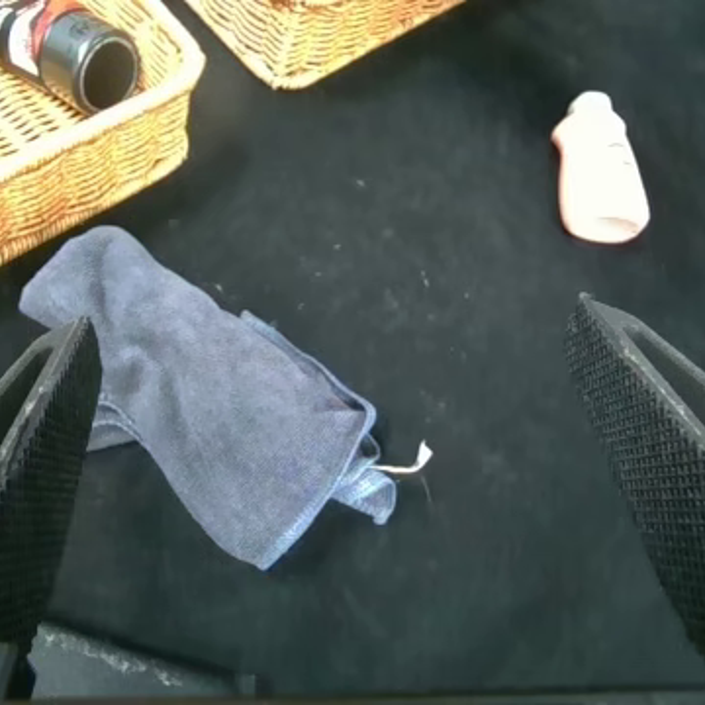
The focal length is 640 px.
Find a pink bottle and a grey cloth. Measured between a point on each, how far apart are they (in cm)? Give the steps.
Pink bottle: pixel (604, 212), depth ≈ 39.5 cm
Grey cloth: pixel (251, 427), depth ≈ 26.6 cm
Difference across the image ≈ 24.5 cm
Depth difference = 39.5 - 26.6 = 12.9 cm
Total distance = sqrt(difference across the image^2 + depth difference^2) = sqrt(24.5^2 + 12.9^2) = 27.7 cm
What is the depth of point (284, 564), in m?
0.29
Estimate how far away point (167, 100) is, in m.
0.31
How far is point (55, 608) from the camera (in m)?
0.26
